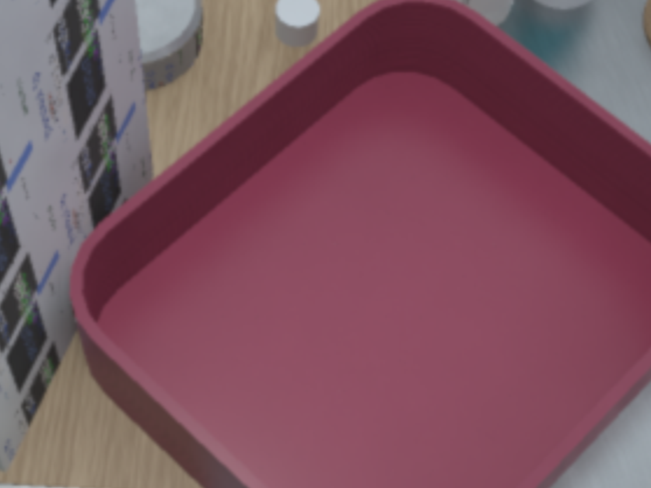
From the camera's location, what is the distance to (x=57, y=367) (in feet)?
2.330

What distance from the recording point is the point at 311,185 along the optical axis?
2.548 ft

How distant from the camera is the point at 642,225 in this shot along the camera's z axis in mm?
766

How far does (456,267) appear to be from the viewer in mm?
756

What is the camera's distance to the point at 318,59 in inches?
29.27

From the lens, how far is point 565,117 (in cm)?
75.5
